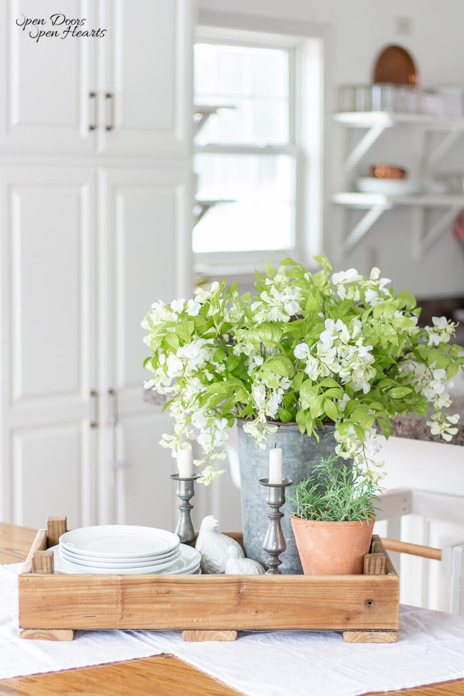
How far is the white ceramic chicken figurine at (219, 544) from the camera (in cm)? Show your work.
Opposite edges: (205, 516), (242, 556)
Actual size ~ 9.2 cm
Apparent size = sqrt((242 - 205)**2 + (556 - 516)**2) = 54 px
Focal length ~ 1700 px
Depth = focal length * actual size / apparent size = 1700 * 9.2 / 54 = 289.6 cm
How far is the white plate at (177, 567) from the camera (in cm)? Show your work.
Opposite edges: (53, 559), (201, 559)
Actual size ~ 24.3 cm
Apparent size = 201 - 53 = 148 px
Depth = focal length * actual size / apparent size = 1700 * 24.3 / 148 = 279.1 cm
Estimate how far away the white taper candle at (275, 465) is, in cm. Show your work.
Opposite edges: (275, 447), (275, 484)
Actual size ~ 6.0 cm
Apparent size = 484 - 447 = 37 px
Depth = focal length * actual size / apparent size = 1700 * 6.0 / 37 = 275.7 cm
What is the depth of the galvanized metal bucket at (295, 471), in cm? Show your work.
Opposite edges: (290, 423), (280, 572)
Actual size ~ 25.0 cm
Apparent size = sqrt((290 - 280)**2 + (572 - 423)**2) = 149 px
Depth = focal length * actual size / apparent size = 1700 * 25.0 / 149 = 285.2 cm
